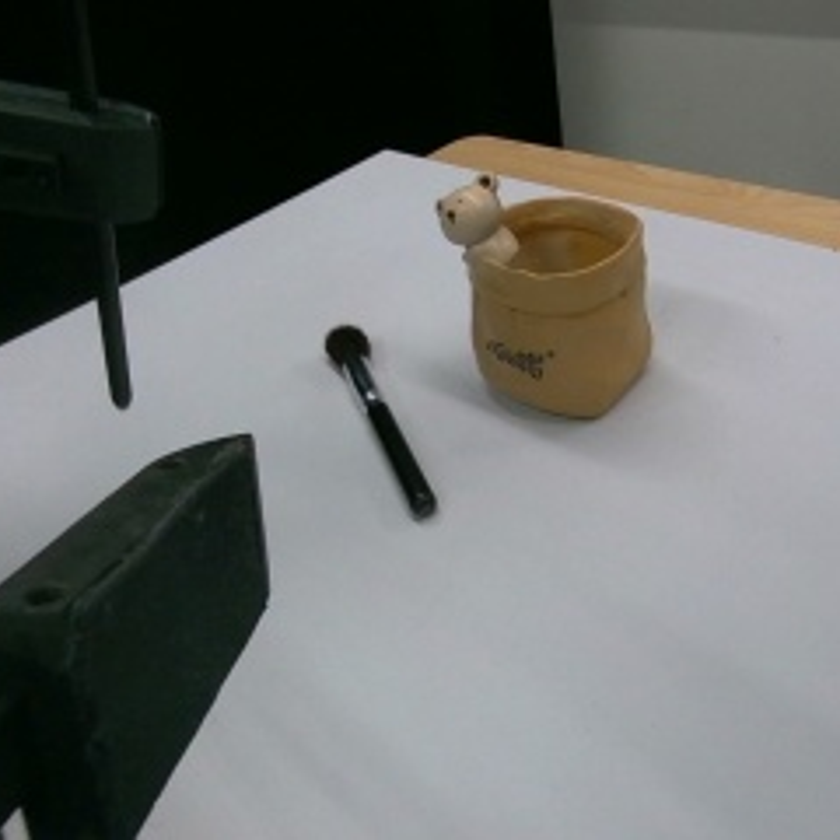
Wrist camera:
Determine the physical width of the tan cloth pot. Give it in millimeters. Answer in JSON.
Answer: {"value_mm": 75}
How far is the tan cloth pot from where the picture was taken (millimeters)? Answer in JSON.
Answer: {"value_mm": 315}
